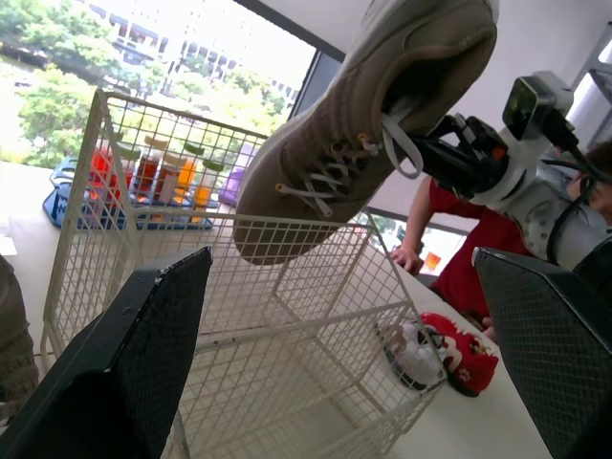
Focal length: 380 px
The distance of the red shoe near 464,359 from point 373,383 is about 15.7 cm.
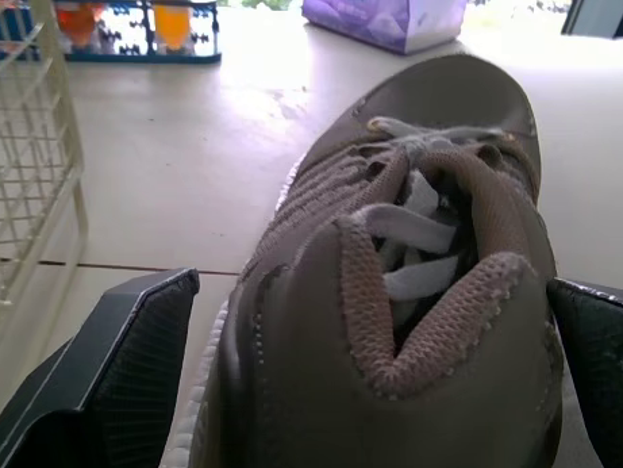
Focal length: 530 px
The distance of the grey laced sneaker near 402,217 from point 80,233 is about 17.6 cm.
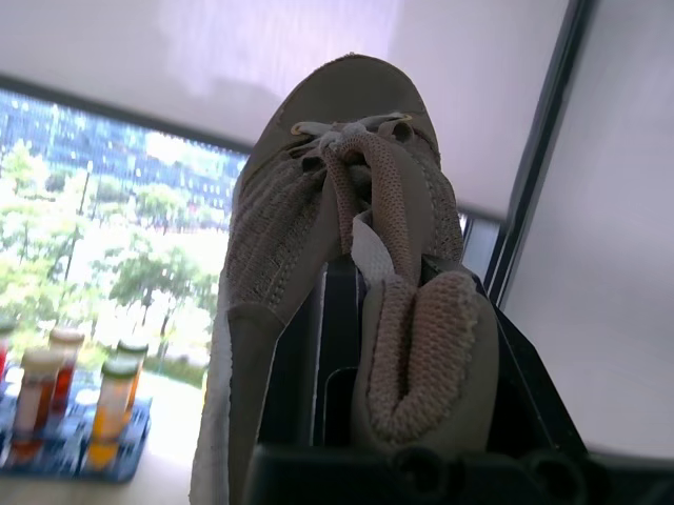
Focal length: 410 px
The distance of the large grey shoe near 315,241 from point 222,466 is about 5.5 cm.
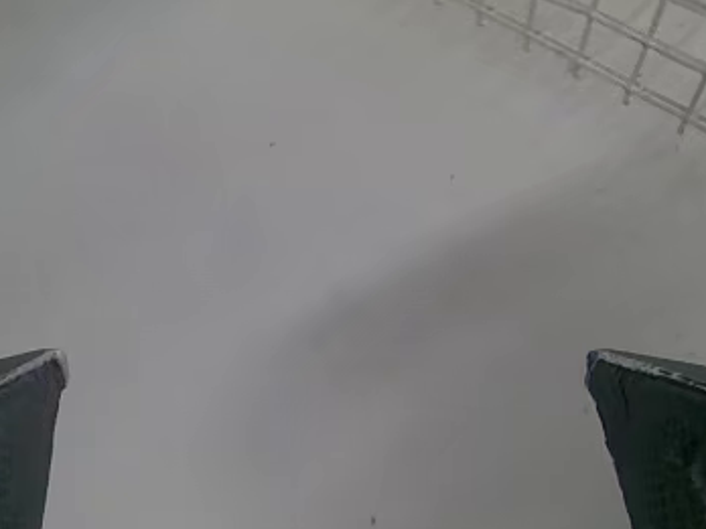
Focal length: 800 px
The distance of point 283,234 from point 238,517 is about 7.5 cm.
